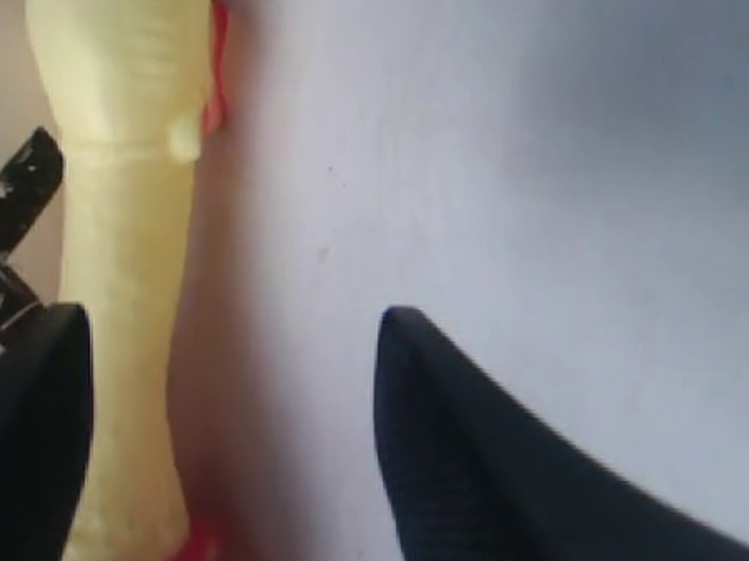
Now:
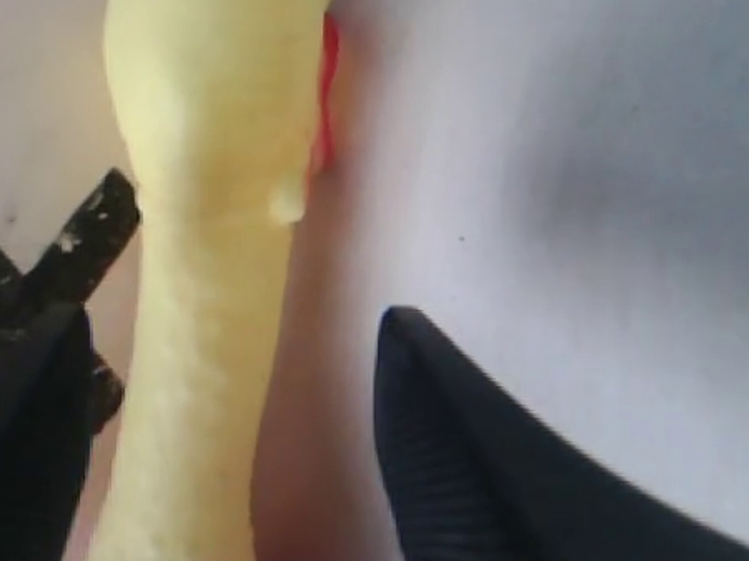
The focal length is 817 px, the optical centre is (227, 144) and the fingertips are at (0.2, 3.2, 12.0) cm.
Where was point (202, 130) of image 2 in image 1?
[110, 78]
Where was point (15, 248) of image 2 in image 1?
out of view
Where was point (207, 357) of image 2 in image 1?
[124, 270]
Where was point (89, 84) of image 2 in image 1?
[15, 54]
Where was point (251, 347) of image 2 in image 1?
[164, 263]
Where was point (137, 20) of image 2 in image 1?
out of view
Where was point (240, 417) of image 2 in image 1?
[155, 321]
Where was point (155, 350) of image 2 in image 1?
[80, 268]
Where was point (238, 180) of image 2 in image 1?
[143, 121]
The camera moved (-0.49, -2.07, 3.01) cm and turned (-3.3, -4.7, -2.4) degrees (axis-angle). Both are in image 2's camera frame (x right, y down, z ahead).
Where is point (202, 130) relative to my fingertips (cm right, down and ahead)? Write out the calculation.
Same point in image 1: (110, 78)
Lens distortion: small
Corrected for the turn = (110, 78) rotated by (3.3, 4.7, 2.4) degrees = (181, 28)
Shift in y = 28 − 130 = -102 px
Pixels from centre = 28 − 144 = -116 px
Depth = (focal length × move down − pixels from centre × move ahead) / shift = (817 × (-2.07) − (-116) × 3.01) / (-102) = (-1691.19 − (-349.16)) / (-102) = -1342.03 / (-102) = 13.2 cm
Right of the camera = (x − centre x) × depth / focal length = (202 − 227) × 13.2 / 817 = -0.4 cm
Down from the camera = (y − centre y) × depth / focal length = (130 − 144) × 13.2 / 817 = -0.2 cm
From the fingertips = (right, down, depth) − fingertips = (-0.4, -0.2, 13.2) − (0.2, 3.2, 12.0) = (-0.6, -3.4, 1.2) cm
Is that point where the fingertips would close? no
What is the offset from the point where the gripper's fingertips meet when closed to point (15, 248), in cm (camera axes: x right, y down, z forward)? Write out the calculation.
Same point in image 1: out of view, so can't triangulate
Estimated depth ≈ 14.4 cm
Right of the camera = (x − centre x) × depth / focal length = (15 − 227) × 14.4 / 817 = -3.7 cm
Down from the camera = (y − centre y) × depth / focal length = (248 − 144) × 14.4 / 817 = 1.8 cm
From the fingertips = (right, down, depth) − fingertips = (-3.7, 1.8, 14.4) − (0.2, 3.2, 12.0) = (-3.9, -1.4, 2.4) cm
Is that point where the fingertips would close? no
